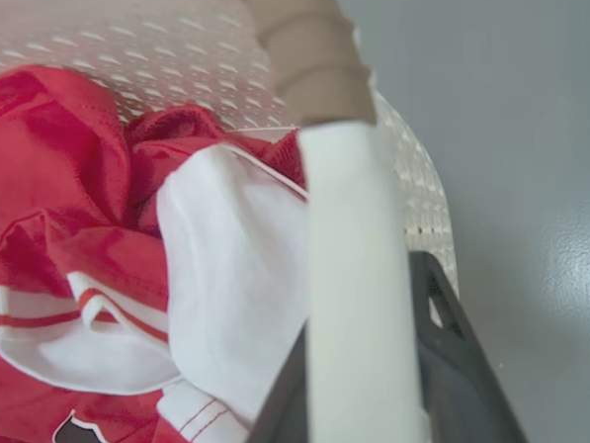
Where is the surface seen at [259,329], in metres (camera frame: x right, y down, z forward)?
(-0.010, 0.032, 0.147)

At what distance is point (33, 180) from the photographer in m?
0.18

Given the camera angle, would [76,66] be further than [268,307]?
Yes

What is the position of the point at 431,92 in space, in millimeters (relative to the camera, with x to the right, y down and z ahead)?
(62, -59, 218)

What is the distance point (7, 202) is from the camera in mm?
186

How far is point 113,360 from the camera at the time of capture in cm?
16.9

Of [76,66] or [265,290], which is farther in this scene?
[76,66]

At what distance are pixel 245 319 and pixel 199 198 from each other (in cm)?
3.9

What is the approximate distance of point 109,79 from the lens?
19.9 cm

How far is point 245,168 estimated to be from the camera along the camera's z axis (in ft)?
0.52

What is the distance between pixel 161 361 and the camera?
0.17m

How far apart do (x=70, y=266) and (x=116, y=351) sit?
0.102ft

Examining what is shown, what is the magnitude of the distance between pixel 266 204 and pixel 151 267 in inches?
1.88

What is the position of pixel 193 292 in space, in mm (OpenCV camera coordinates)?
(-30, 22, 153)

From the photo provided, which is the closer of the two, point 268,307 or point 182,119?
point 268,307

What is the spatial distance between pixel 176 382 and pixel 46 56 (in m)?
0.13

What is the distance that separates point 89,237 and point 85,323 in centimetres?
2.8

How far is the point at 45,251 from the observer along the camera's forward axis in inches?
6.96

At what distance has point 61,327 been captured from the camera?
0.17 meters

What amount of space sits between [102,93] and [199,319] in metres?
0.10

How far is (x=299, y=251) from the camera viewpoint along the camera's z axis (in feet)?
0.49
